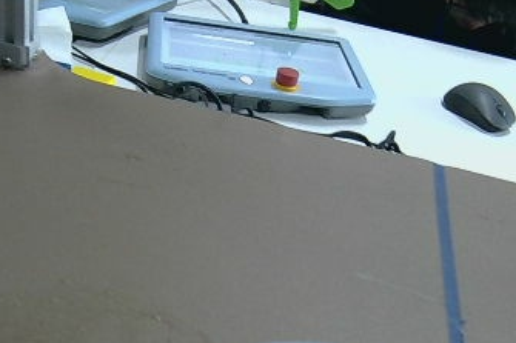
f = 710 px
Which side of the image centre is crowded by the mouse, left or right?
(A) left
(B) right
(B) right
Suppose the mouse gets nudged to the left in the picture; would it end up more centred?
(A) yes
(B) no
(A) yes
